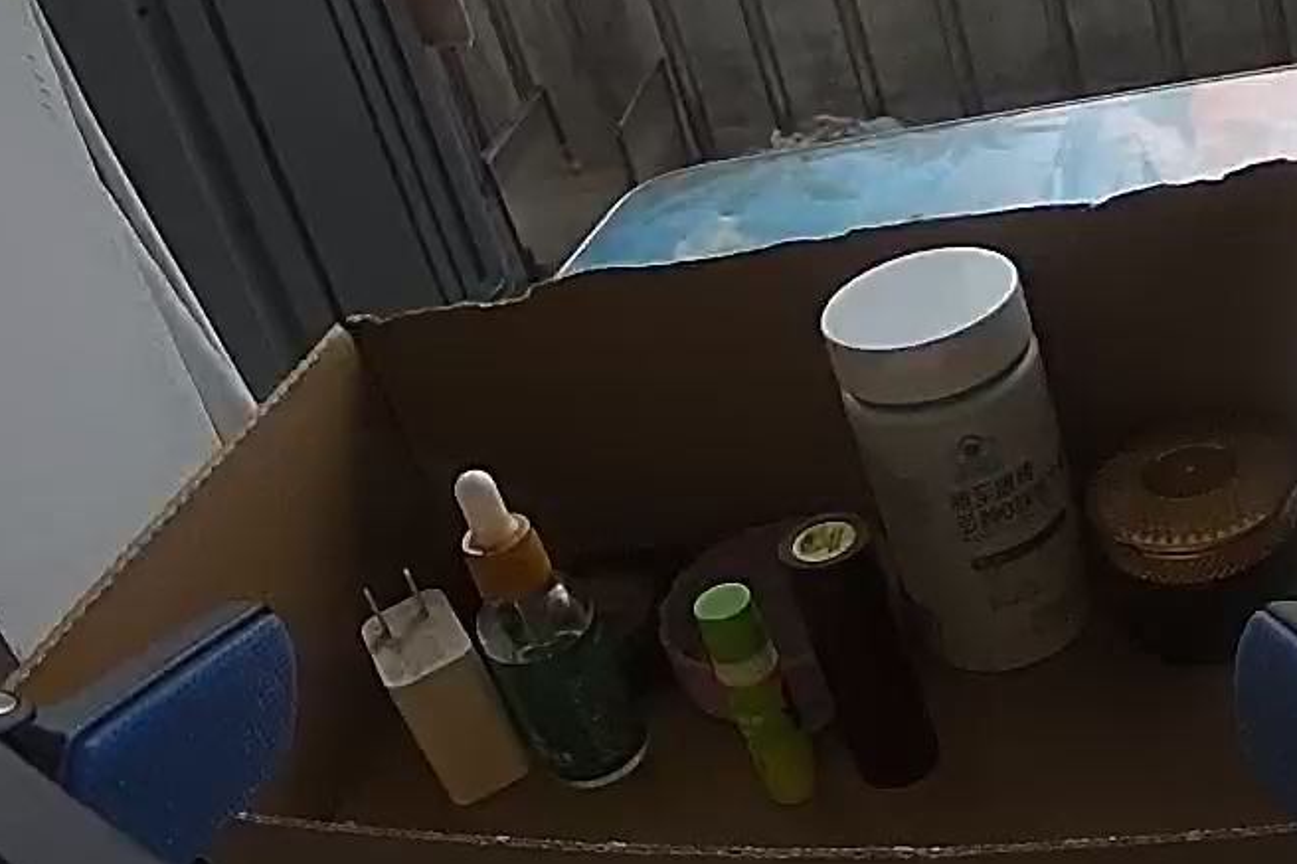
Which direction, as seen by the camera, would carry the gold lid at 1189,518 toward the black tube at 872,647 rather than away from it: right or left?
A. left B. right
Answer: A
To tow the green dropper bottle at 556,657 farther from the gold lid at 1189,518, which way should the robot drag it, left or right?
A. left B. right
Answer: A
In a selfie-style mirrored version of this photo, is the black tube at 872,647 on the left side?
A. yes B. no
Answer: A
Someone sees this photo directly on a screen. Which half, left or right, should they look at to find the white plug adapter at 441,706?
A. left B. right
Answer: A
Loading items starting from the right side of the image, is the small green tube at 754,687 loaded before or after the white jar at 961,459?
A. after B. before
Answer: A
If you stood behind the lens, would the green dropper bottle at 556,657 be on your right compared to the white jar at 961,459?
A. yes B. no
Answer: B
